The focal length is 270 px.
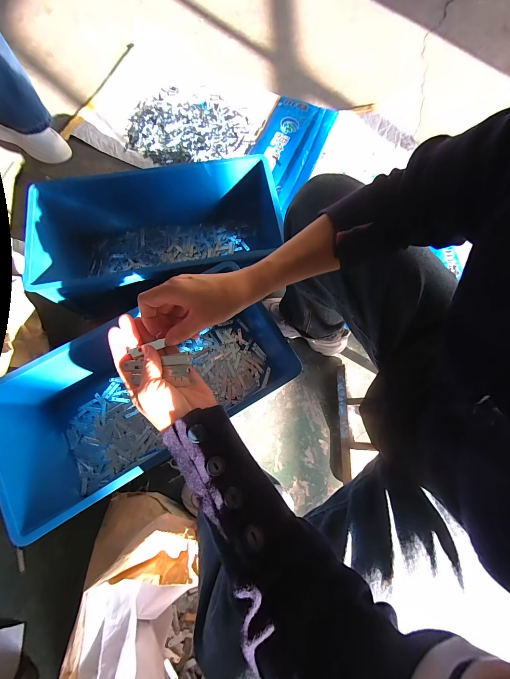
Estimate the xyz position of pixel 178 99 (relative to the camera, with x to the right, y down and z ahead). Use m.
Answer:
(-0.296, -0.931, 1.038)

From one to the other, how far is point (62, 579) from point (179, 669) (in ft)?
1.07

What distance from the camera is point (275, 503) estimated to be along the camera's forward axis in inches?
9.02

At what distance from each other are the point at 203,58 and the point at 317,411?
1404 mm

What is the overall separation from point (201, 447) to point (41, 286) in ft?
1.93

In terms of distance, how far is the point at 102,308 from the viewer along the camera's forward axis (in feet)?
2.37

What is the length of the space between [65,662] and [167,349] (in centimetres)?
46.9

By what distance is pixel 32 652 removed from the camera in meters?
0.59

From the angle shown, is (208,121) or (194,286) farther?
(208,121)

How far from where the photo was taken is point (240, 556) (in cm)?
18.9

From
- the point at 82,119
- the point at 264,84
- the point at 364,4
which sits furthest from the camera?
the point at 364,4

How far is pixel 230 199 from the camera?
2.640 feet

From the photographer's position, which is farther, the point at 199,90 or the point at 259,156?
the point at 199,90

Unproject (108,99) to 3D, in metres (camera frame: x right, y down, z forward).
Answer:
(-0.548, -0.900, 1.004)

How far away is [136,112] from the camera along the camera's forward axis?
3.308 feet

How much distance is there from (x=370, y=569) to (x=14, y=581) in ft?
2.69

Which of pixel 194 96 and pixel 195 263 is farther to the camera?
pixel 194 96

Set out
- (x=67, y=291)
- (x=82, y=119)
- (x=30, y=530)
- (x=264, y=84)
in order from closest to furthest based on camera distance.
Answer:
(x=30, y=530), (x=67, y=291), (x=82, y=119), (x=264, y=84)

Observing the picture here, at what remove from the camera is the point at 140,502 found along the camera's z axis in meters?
0.62

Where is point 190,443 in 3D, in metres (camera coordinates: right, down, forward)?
(-0.053, 0.086, 0.221)

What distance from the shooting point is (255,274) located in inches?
10.67

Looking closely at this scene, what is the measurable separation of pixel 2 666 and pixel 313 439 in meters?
0.82

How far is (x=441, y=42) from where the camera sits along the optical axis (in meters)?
1.20
